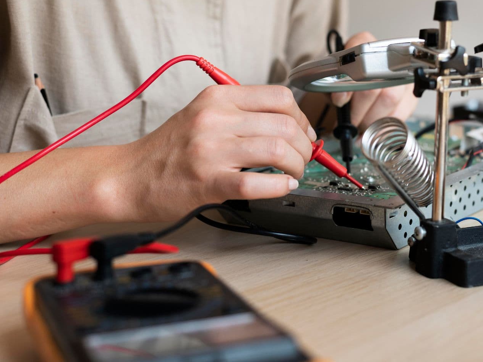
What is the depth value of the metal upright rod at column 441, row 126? approx. 0.622 m
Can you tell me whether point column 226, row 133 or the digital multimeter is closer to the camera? the digital multimeter
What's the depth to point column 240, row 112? approx. 0.694 m
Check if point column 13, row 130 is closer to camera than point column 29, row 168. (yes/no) no
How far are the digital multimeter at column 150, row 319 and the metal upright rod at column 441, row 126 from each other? approx. 0.246 m
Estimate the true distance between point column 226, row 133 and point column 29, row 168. approx. 0.169 m
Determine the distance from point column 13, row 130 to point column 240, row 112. approx. 0.272 m
